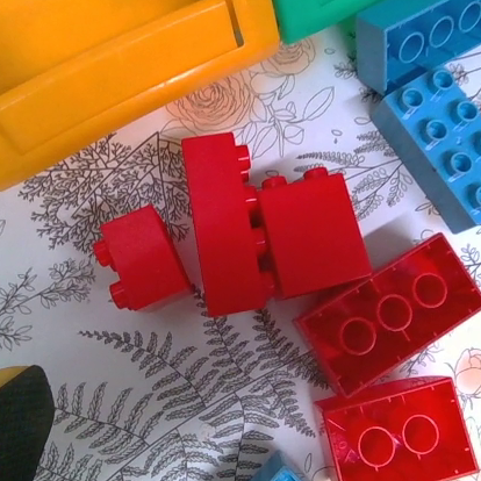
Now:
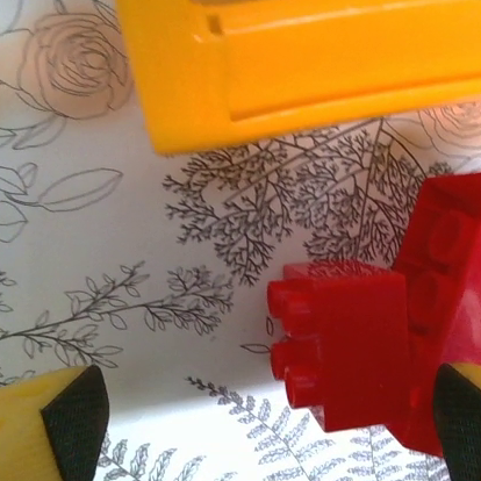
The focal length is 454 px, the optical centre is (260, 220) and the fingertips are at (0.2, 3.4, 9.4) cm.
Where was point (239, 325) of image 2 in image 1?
[104, 288]
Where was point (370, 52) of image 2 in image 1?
[78, 95]
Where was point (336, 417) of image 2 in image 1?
[136, 299]
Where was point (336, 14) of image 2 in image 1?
[43, 85]
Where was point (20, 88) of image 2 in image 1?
out of view
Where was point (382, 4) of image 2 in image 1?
[67, 71]
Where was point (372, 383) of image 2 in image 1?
[152, 272]
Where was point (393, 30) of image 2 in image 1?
[83, 81]
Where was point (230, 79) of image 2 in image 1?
[9, 134]
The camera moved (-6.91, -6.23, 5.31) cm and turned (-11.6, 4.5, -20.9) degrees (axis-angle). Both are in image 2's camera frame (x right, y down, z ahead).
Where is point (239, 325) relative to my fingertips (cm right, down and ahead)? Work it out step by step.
Match in image 1: (104, 288)
Lens distortion: small
With the camera's turn undone = (104, 288) rotated by (11.6, -4.5, 20.9) degrees = (65, 129)
Disparity in y = 129 - 325 = -196 px
Pixels from centre = 129 - 220 = -91 px
Depth = (focal length * move down - pixels from centre * move ahead) / disparity = (454 * (-6.23) - (-91) * 5.31) / (-196) = (-2828.42 - (-483.21)) / (-196) = -2345.21 / (-196) = 12.0 cm
Right of the camera = (x - centre x) * depth / focal length = (239 - 260) * 12.0 / 454 = -0.6 cm
Down from the camera = (y - centre y) * depth / focal length = (325 - 220) * 12.0 / 454 = 2.8 cm
Offset = (right, down, depth) - fingertips = (-0.6, 2.8, 12.0) - (0.2, 3.4, 9.4) = (-0.8, -0.6, 2.6) cm
Between the fingers? no
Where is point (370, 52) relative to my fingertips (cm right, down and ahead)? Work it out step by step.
Match in image 1: (78, 95)
Lens distortion: small
With the camera's turn undone = (78, 95) rotated by (11.6, -4.5, 20.9) degrees = (98, -90)
Disparity in x = 98 - 370 = -272 px
Pixels from centre = 98 - 260 = -162 px
Depth = (focal length * move right - pixels from centre * move ahead) / disparity = (454 * (-6.91) - (-162) * 5.31) / (-272) = (-3137.14 - (-860.22)) / (-272) = -2276.92 / (-272) = 8.4 cm
Right of the camera = (x - centre x) * depth / focal length = (370 - 260) * 8.4 / 454 = 2.0 cm
Down from the camera = (y - centre y) * depth / focal length = (52 - 220) * 8.4 / 454 = -3.1 cm
Offset = (right, down, depth) - fingertips = (2.0, -3.1, 8.4) - (0.2, 3.4, 9.4) = (1.8, -6.5, -1.0) cm
Between the fingers? no
